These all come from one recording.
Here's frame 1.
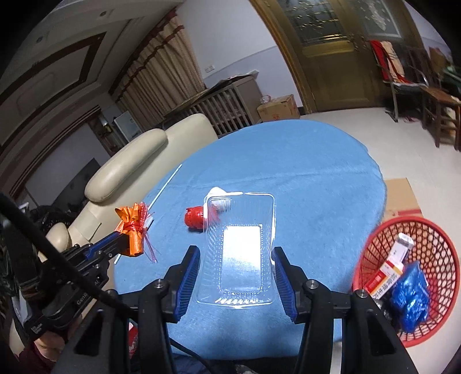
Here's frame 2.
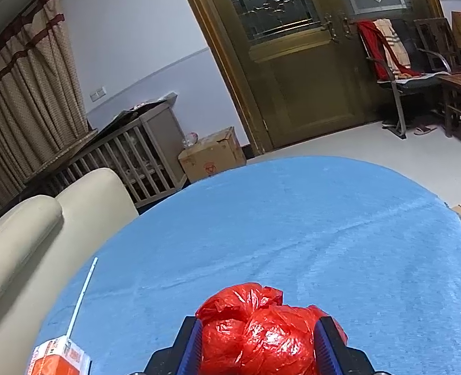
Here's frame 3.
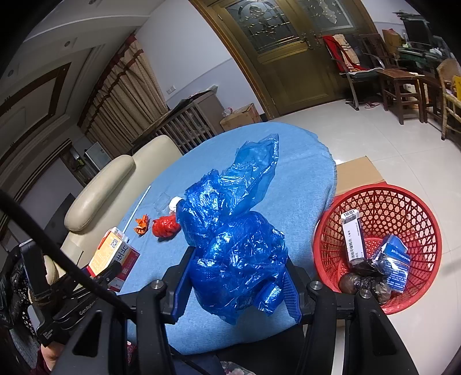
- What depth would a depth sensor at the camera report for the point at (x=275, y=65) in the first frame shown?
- The camera sees the point at (x=275, y=65) in the first frame shown at a depth of 1.88 m.
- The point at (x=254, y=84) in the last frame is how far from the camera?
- As far as I can tell, the point at (x=254, y=84) in the last frame is 2.11 m from the camera.
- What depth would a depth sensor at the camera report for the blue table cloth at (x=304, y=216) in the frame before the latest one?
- As far as I can tell, the blue table cloth at (x=304, y=216) in the frame before the latest one is 0.52 m from the camera.
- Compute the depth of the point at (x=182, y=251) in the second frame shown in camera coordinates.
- The camera sees the point at (x=182, y=251) in the second frame shown at a depth of 0.58 m.
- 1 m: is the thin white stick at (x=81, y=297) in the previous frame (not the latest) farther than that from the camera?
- No.
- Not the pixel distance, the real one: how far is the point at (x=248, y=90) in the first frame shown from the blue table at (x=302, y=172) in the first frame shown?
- Going straight from the point at (x=248, y=90) in the first frame shown to the blue table at (x=302, y=172) in the first frame shown covers 2.15 m.
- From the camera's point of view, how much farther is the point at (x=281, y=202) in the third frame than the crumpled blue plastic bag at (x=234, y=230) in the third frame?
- Subtracting the depth of the crumpled blue plastic bag at (x=234, y=230) in the third frame from that of the point at (x=281, y=202) in the third frame gives 0.21 m.
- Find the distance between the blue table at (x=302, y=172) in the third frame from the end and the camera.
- The image puts the blue table at (x=302, y=172) in the third frame from the end at a depth of 0.40 m.
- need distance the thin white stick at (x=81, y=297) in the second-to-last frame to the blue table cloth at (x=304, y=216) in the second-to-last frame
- Going straight from the thin white stick at (x=81, y=297) in the second-to-last frame to the blue table cloth at (x=304, y=216) in the second-to-last frame covers 0.53 m.
